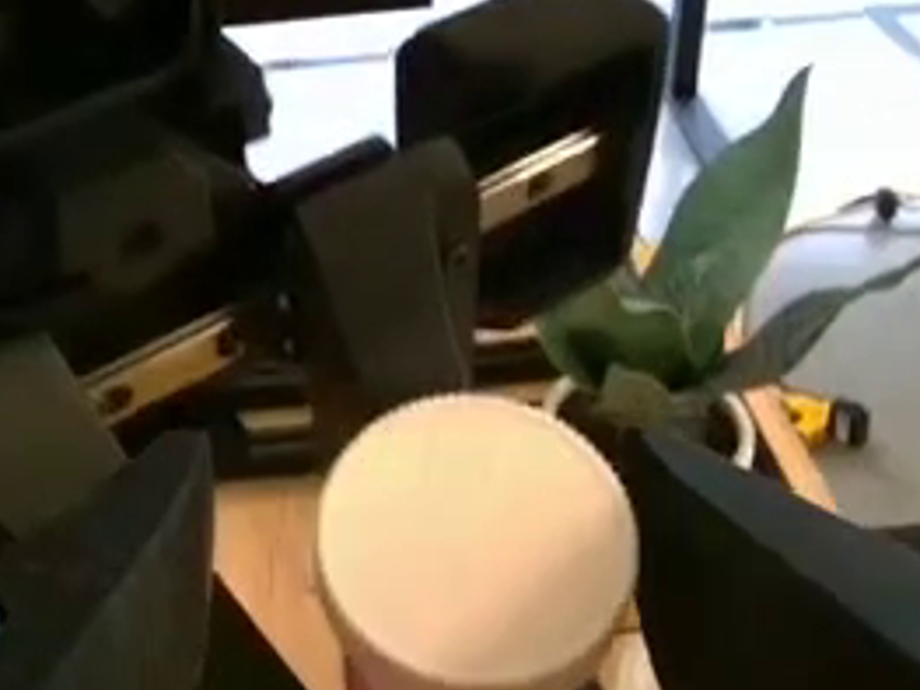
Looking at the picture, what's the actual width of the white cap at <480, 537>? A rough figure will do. about 3 centimetres
